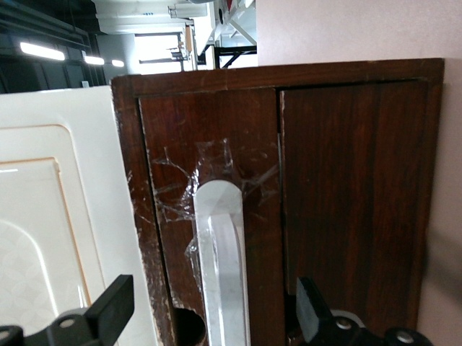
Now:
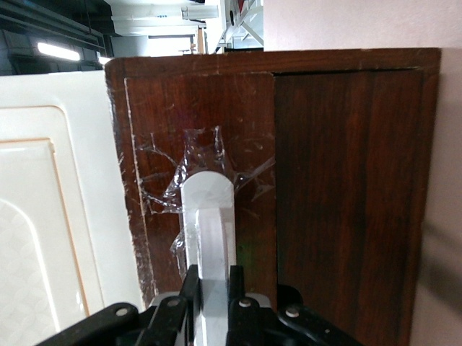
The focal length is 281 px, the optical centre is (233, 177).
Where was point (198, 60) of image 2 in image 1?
[207, 76]
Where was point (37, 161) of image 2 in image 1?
[42, 181]
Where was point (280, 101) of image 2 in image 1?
[289, 115]
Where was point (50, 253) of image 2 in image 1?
[56, 273]
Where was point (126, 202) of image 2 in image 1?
[135, 220]
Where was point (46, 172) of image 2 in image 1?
[51, 192]
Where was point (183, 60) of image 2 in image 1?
[191, 76]
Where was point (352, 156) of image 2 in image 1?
[360, 166]
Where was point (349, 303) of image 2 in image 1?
[357, 309]
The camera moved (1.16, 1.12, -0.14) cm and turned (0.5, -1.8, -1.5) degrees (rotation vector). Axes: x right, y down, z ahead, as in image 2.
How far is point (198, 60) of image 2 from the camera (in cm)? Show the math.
Same point in image 1: (207, 76)
Lens distortion: small
Corrected for the turn = (207, 76) rotated by (-0.5, 1.8, 1.5) degrees = (219, 78)
Disparity in x = 219 - 198 = 21 px
Pixels from centre = 219 - 233 = -14 px
Depth = (focal length * move right - pixels from centre * move ahead) / disparity = (281 * 1.16 - (-14) * (-0.14)) / 21 = (325.96 - 1.96) / 21 = 324 / 21 = 15.4 cm
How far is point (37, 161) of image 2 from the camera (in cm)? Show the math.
Same point in image 1: (42, 181)
Lens distortion: small
Corrected for the turn = (42, 181) rotated by (-0.5, 1.8, 1.5) degrees = (55, 179)
Disparity in x = 55 - 37 = 18 px
Pixels from centre = 55 - 233 = -178 px
Depth = (focal length * move right - pixels from centre * move ahead) / disparity = (281 * 1.16 - (-178) * (-0.14)) / 18 = (325.96 - 24.92) / 18 = 301.04 / 18 = 16.7 cm
